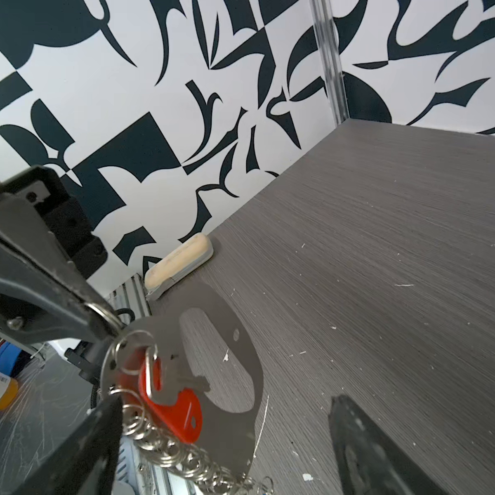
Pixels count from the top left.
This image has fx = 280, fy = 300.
How far away from the fingertips is the red tag located at (181, 416)? In millimetres, please.
47 mm

